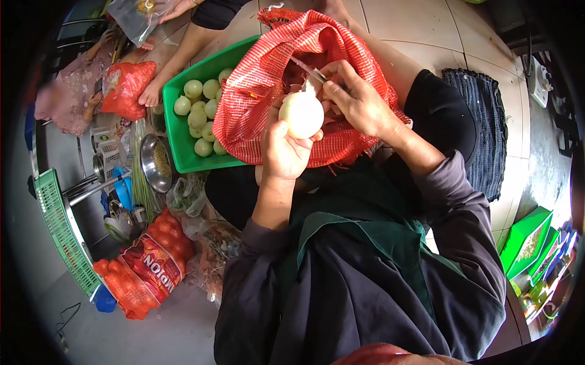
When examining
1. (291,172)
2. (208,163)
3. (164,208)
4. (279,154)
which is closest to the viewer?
(279,154)

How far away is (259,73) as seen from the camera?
27.3 centimetres

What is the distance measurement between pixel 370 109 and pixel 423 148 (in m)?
0.097

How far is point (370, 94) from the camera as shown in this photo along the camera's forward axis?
0.675 feet

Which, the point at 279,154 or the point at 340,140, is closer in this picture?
the point at 279,154

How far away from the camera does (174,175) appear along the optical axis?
24.27 inches

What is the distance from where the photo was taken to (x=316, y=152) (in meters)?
0.325

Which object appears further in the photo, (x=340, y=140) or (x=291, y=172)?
(x=340, y=140)

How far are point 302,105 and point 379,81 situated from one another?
0.514 feet

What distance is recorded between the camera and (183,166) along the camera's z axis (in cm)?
51.4

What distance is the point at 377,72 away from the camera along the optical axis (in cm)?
24.7

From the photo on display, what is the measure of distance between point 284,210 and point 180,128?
18.38 inches

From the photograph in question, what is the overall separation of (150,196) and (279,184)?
2.722ft

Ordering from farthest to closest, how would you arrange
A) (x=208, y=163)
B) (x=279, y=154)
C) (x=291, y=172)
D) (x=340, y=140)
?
1. (x=208, y=163)
2. (x=340, y=140)
3. (x=291, y=172)
4. (x=279, y=154)

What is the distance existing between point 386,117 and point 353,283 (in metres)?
0.206

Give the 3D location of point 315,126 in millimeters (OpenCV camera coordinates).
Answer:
(23, -83, 243)

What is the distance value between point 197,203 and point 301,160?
1.528 ft

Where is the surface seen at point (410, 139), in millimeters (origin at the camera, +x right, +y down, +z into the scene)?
(153, -67, 217)

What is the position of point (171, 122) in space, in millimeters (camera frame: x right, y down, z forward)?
(-405, -210, 472)

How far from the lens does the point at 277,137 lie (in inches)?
8.81

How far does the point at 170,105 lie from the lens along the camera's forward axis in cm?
45.4

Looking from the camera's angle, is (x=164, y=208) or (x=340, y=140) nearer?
(x=340, y=140)

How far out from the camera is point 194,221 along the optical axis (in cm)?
71.0
